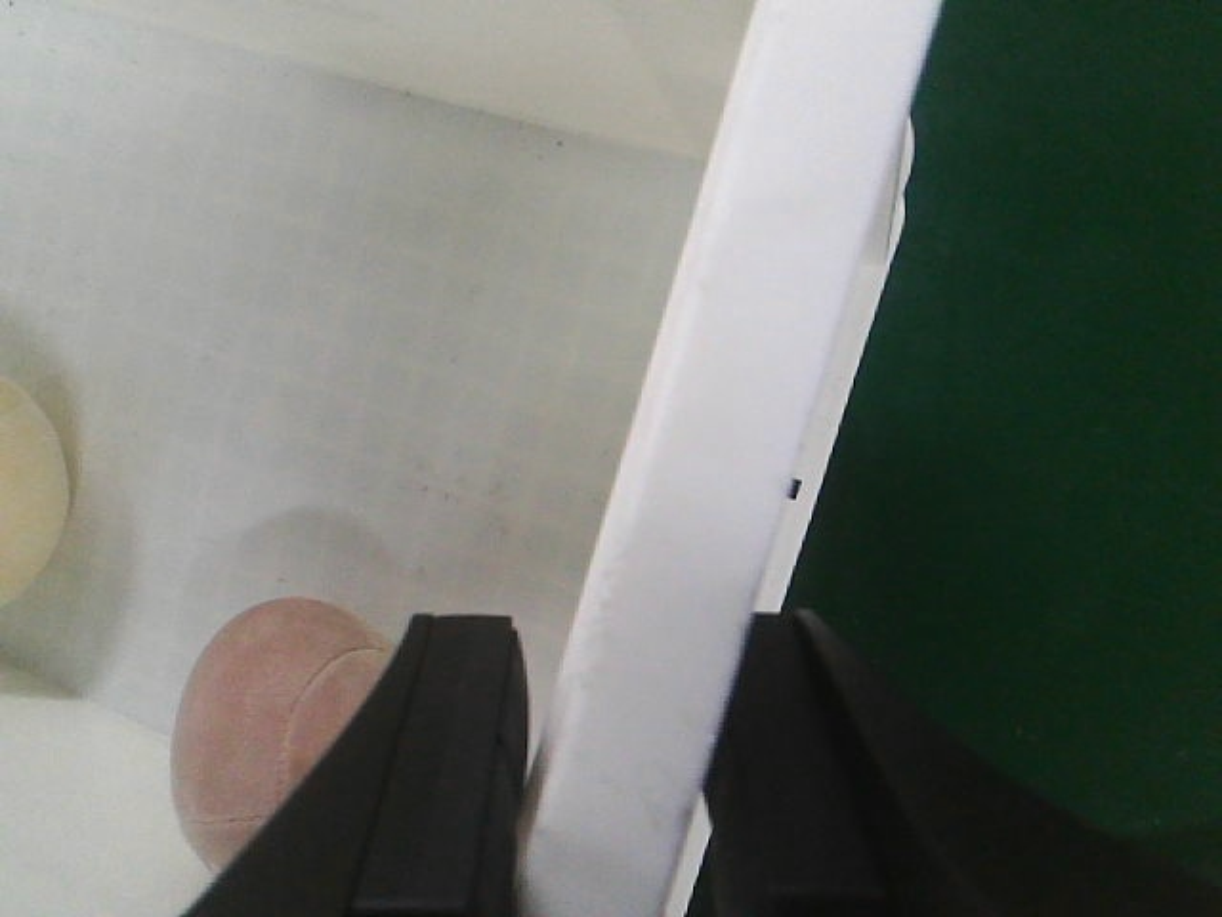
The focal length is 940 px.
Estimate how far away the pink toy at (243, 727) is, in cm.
27.5
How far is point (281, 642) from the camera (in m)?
0.271
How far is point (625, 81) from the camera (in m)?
0.248
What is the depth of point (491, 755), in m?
0.088
